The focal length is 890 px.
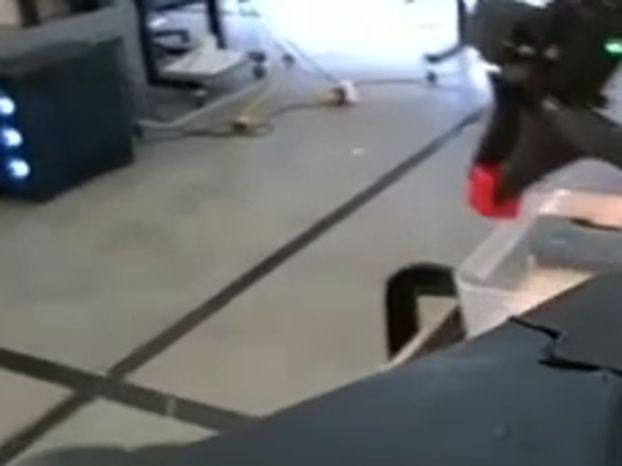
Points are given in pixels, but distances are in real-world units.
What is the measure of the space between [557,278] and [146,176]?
9.646 feet

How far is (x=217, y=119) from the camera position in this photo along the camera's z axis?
4.16 meters

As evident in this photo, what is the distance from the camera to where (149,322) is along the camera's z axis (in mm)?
2604

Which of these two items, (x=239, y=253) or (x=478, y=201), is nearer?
(x=478, y=201)

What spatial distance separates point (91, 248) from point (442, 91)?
1.85 meters

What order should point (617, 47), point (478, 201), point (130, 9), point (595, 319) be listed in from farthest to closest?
point (130, 9)
point (478, 201)
point (617, 47)
point (595, 319)

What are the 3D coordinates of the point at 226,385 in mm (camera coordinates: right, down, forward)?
(-184, 358, 2272)

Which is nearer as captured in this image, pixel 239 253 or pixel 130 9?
pixel 239 253

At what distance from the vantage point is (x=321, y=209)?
10.306 ft

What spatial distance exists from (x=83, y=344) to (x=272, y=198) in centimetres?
94.0

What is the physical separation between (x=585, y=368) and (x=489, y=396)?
1.1cm

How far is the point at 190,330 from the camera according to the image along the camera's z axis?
8.319 feet

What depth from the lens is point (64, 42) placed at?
3742mm

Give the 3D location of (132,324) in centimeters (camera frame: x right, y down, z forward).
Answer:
(-45.0, 23.9, 260.2)

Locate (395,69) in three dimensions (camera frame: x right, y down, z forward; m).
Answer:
(0.427, -0.821, 4.488)

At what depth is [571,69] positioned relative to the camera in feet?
1.78

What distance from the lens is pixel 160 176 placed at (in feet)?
11.91

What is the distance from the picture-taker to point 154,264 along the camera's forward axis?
9.663ft

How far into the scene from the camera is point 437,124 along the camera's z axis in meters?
3.82

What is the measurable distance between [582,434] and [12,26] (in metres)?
4.43

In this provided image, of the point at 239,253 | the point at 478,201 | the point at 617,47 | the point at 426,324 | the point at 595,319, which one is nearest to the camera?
the point at 595,319

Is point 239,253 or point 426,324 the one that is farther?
point 239,253

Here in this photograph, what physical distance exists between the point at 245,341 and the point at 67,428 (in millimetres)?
449
